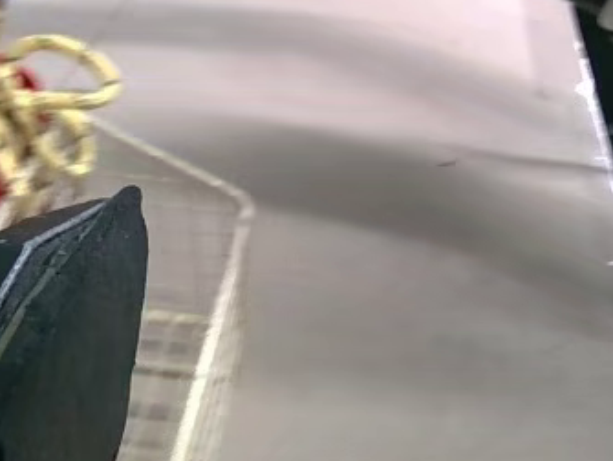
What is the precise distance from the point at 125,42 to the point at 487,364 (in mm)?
371

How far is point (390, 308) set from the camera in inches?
15.02

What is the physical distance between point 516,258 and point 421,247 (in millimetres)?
53

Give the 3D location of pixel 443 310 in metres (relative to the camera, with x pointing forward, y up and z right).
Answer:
(0.381, -0.040, 0.072)

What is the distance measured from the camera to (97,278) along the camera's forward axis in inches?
3.16

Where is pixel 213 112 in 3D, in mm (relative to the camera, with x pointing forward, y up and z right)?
(495, 83, -64)

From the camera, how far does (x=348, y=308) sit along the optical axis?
0.38 meters

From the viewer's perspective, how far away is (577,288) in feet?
1.29

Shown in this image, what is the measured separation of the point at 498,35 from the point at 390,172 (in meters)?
0.21

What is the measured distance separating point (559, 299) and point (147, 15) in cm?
39.6

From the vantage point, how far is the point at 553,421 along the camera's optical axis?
0.34 meters

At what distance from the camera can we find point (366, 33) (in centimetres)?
57.8

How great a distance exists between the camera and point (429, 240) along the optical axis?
1.366 feet

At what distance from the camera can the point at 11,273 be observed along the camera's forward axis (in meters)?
0.07

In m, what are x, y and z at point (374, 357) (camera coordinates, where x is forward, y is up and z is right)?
(0.360, -0.061, 0.034)

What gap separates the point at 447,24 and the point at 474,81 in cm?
8.3

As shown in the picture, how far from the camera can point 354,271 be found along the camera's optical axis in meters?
0.40

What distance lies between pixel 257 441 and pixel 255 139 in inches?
8.40
